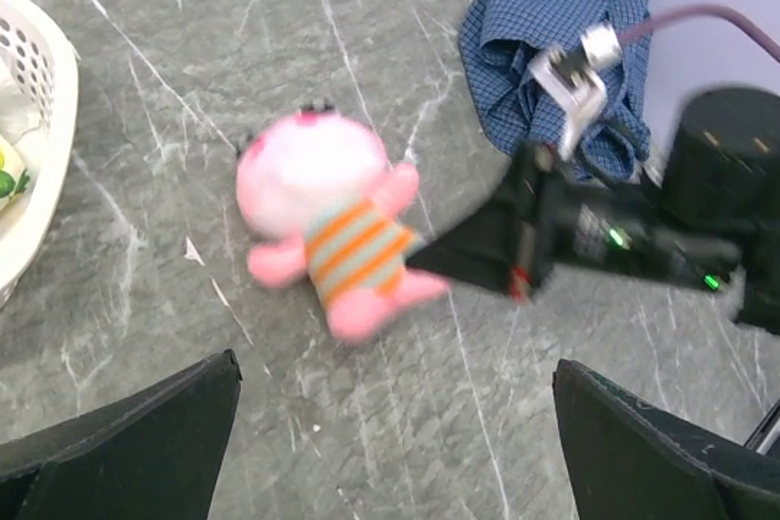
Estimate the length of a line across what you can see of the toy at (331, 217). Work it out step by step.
True size ≈ 17.2 cm
Edges: (303, 110), (365, 339)
Apparent size = √((365 - 303)² + (339 - 110)²) = 237 px
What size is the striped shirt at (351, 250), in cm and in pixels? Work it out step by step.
True size ≈ 8.1 cm
Edges: (307, 261), (417, 235)
Apparent size = √((417 - 307)² + (261 - 235)²) = 113 px
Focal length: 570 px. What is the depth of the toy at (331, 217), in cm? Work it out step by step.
Depth = focal length · true size / apparent size = 570 · 17.2 / 237 = 41.4 cm
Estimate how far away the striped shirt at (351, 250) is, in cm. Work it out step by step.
Depth = focal length · true size / apparent size = 570 · 8.1 / 113 = 40.9 cm
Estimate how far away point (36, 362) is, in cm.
35.3
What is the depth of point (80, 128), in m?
0.42
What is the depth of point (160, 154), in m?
0.44
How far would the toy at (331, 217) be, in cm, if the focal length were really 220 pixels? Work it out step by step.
Depth = focal length · true size / apparent size = 220 · 17.2 / 237 = 16.0 cm
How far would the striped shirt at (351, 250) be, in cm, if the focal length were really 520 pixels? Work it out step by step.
Depth = focal length · true size / apparent size = 520 · 8.1 / 113 = 37.3 cm
